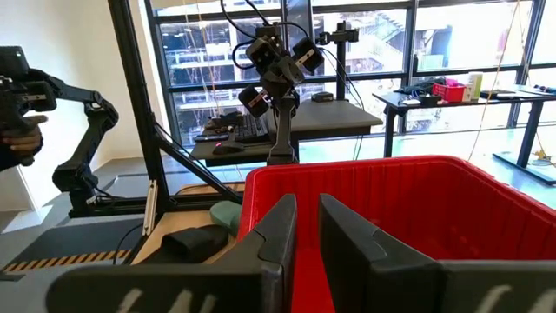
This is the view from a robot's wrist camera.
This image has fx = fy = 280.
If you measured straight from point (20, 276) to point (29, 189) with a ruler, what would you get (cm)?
96.6

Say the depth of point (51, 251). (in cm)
217.4

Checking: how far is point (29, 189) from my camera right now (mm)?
2578

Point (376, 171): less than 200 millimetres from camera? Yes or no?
No

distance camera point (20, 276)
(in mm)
1952

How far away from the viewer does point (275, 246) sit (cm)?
6.5

